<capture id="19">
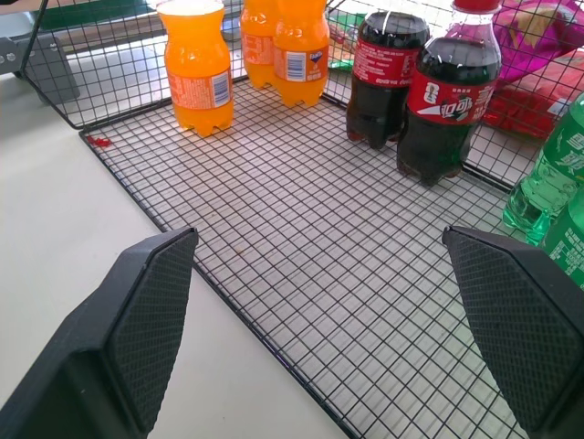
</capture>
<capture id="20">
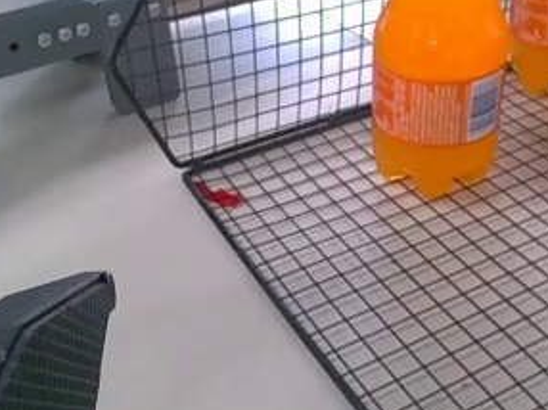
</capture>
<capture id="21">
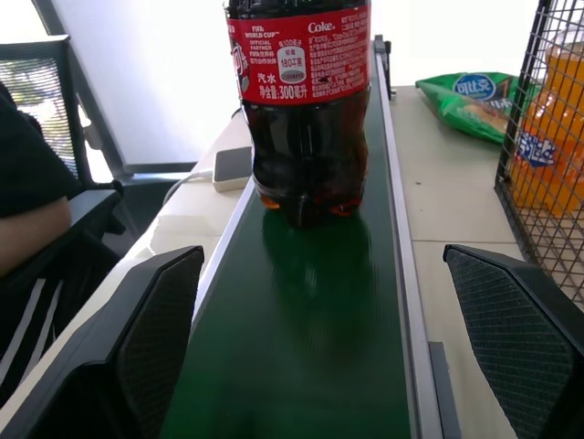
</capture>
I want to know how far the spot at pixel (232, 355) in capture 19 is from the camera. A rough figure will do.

The spot at pixel (232, 355) in capture 19 appears at a camera distance of 22 centimetres.

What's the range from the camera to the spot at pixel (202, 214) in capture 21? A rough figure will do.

Seen from the camera, the spot at pixel (202, 214) in capture 21 lies at a depth of 35 centimetres.

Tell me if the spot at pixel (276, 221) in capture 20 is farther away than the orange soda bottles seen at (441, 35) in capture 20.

yes

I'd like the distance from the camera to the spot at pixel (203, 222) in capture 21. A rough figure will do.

Judging by eye, the spot at pixel (203, 222) in capture 21 is 34 centimetres from the camera.

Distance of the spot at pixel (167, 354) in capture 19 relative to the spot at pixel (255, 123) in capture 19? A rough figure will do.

The distance from the spot at pixel (255, 123) in capture 19 to the spot at pixel (167, 354) in capture 19 is 36 centimetres.

